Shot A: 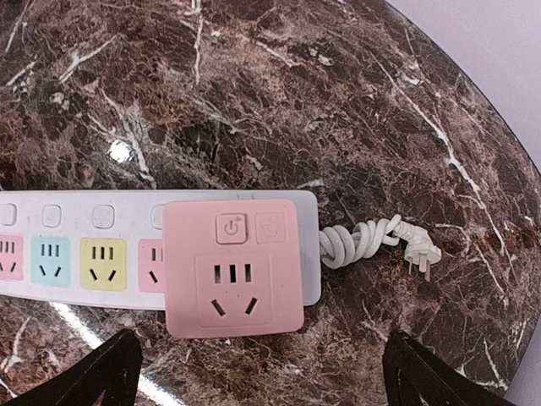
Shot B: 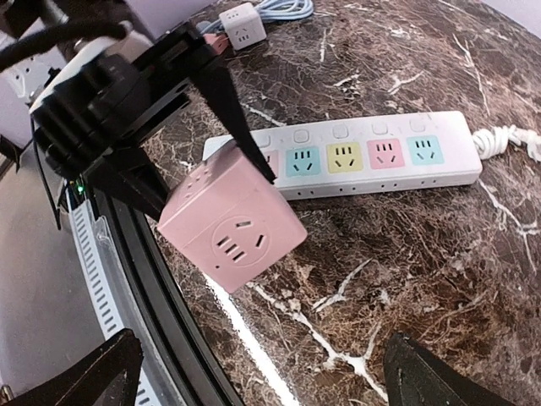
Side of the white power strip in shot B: right.
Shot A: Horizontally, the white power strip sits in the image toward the left.
